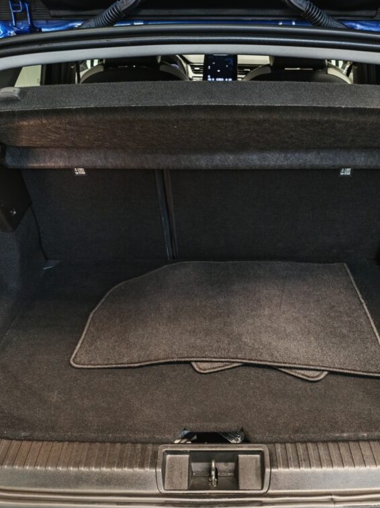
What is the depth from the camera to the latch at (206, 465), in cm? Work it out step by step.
Edge pixels: (157, 468), (269, 469)
True span parallel to the image plane: about 20.3 cm
Apparent span = sqrt((269 - 157)^2 + (469 - 468)^2) = 112 px
Focal length: about 460 px
Distance = focal length * true span / apparent span = 460 * 20.3 / 112 = 83.4 cm
